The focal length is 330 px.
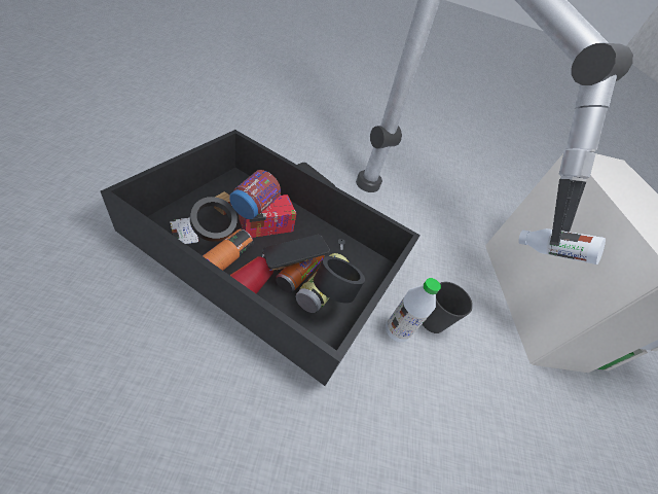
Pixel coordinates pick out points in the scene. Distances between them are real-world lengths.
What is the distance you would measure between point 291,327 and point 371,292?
29.2 centimetres

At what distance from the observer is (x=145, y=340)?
0.624 meters

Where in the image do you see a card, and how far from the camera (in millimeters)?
(183,231), 811 millimeters

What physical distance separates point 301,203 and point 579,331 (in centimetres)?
71.7

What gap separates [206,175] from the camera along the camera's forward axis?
92.3cm

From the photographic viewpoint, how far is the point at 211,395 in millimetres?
585

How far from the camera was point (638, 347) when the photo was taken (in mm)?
689

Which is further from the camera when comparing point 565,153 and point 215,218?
point 215,218

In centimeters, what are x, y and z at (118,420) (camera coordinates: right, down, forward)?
(-34.1, 28.1, 53.3)

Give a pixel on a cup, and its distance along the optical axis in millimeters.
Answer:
(450, 303), 775 millimeters

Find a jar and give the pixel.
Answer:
(255, 195)

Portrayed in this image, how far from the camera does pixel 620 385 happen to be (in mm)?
788

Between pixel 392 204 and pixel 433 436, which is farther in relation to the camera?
pixel 392 204

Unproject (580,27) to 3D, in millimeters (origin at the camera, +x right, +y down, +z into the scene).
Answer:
(430, -376, 562)

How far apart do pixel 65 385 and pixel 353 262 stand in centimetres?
62.2

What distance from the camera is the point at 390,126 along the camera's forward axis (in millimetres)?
928

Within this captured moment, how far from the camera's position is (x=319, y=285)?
65.6 cm

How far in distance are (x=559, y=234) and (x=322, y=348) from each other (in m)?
0.486

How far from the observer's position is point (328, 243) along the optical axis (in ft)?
2.914
